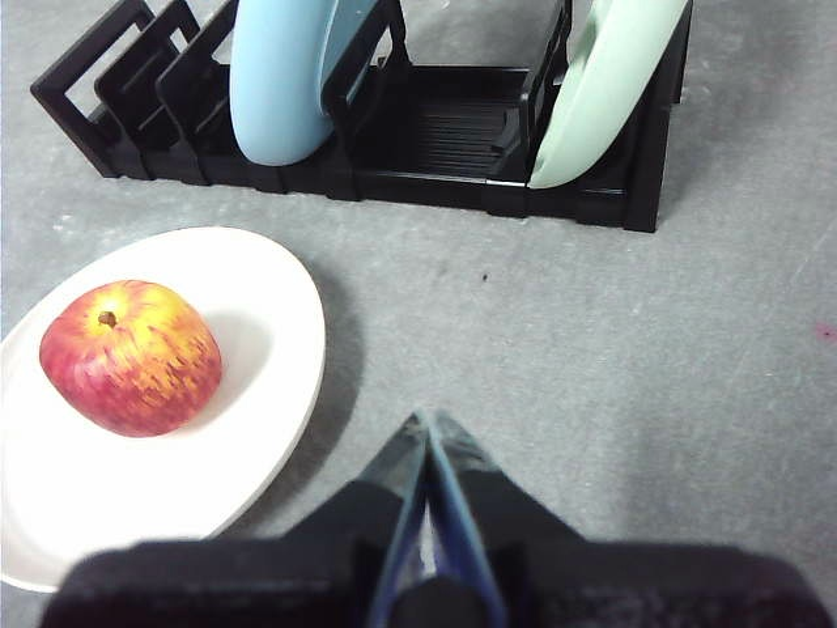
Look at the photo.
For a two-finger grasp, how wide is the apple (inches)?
around 3.0 inches
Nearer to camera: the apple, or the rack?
the apple
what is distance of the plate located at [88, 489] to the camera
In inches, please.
around 11.5 inches
